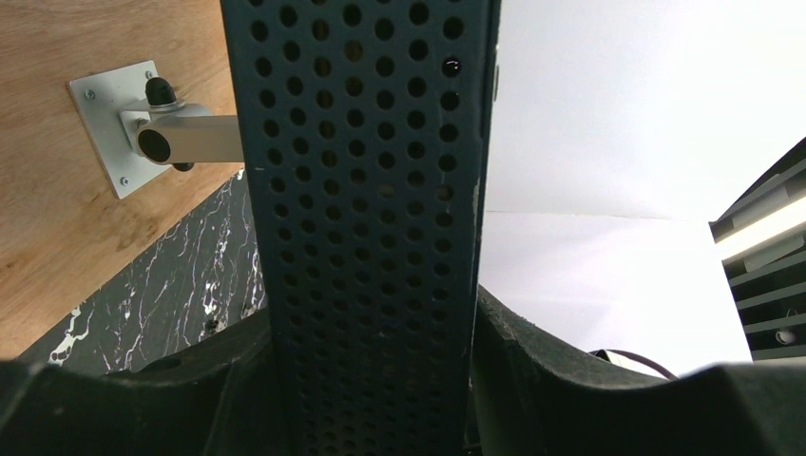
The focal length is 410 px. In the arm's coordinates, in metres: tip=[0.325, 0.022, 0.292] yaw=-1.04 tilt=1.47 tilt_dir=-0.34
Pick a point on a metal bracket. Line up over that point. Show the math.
Metal bracket: at (143, 128)
Going straight down, the gripper lands: left of the picture
Gap right in the picture ≈ 0.155 m
Gap up in the picture ≈ 0.067 m
Picture right, in the arm's axes = (cos(yaw), sin(yaw)) = (cos(-1.04), sin(-1.04)) = (0.506, -0.862)
Picture up, in the arm's axes = (-sin(yaw), cos(yaw)) = (0.862, 0.506)
Move = gap right * picture right + gap up * picture up = 0.155 * (0.506, -0.862) + 0.067 * (0.862, 0.506) = (0.136, -0.100) m
Goal = tip + move = (0.325, 0.022) + (0.136, -0.100) = (0.461, -0.078) m
Length of the move = sqrt(0.136^2 + (-0.100)^2) = 0.169 m
Already lined up (within 0.02 m)? 0.169 >= 0.02, so no
